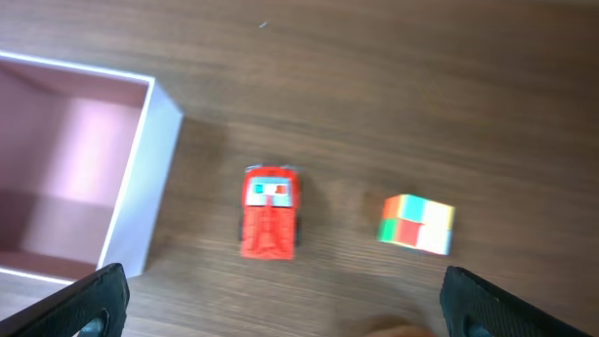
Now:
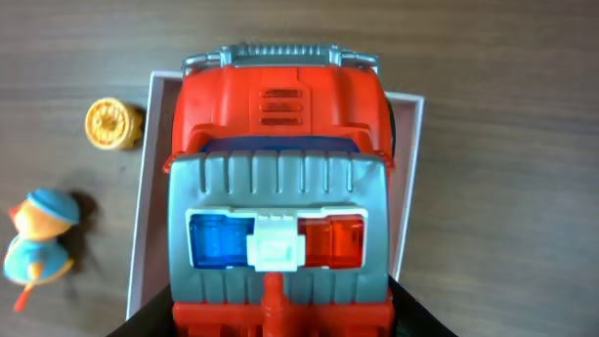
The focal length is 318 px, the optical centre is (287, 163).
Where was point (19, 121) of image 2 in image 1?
out of view
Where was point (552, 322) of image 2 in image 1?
[283, 273]
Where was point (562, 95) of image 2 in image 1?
[295, 106]
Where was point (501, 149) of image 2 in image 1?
[254, 140]
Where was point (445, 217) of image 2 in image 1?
[210, 189]
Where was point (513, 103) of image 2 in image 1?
[264, 109]
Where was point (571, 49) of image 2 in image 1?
[300, 78]
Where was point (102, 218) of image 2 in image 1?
out of view
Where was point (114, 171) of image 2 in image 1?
out of view
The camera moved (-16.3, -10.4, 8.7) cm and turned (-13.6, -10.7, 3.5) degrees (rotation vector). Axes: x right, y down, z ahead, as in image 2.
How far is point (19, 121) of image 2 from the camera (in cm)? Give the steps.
Match in image 1: out of view, so can't triangulate
Estimated depth ≈ 36.1 cm
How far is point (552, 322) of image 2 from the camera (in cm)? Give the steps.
Match in image 1: (283, 273)
Lens distortion: small
Without the rotation = (283, 273) rotated by (13.6, 10.7, -3.5) degrees = (346, 193)
Disparity in x = 346 − 552 = -206 px
Pixels from centre = 346 − 287 = 59 px
Depth = (focal length × move right − pixels from centre × move ahead) / disparity = (318 × (-16.3) − 59 × 8.7) / (-206) = (-5183.4 − 513.3) / (-206) = -5696.7 / (-206) = 27.7 cm
